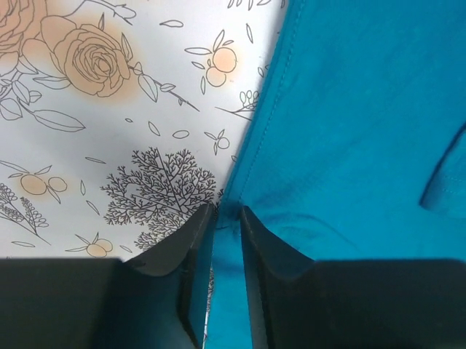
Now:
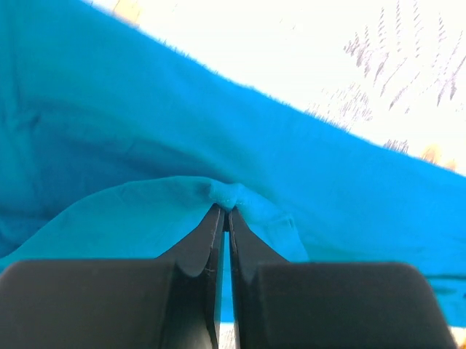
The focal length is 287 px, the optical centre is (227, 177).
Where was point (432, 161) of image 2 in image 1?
out of view
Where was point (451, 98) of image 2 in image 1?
out of view
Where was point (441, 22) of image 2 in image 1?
out of view
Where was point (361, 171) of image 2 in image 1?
out of view
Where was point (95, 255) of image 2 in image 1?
out of view
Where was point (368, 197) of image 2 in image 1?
out of view
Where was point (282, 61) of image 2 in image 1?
out of view
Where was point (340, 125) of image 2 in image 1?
out of view
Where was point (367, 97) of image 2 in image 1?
out of view
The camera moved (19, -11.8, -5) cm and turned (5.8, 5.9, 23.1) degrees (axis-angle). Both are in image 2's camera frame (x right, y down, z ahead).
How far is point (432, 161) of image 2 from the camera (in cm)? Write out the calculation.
Same point in image 1: out of view, so can't triangulate
Depth by eye ≈ 31.0 cm
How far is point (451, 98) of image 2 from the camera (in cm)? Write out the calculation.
Same point in image 1: out of view, so can't triangulate
Depth by eye ≈ 29.2 cm
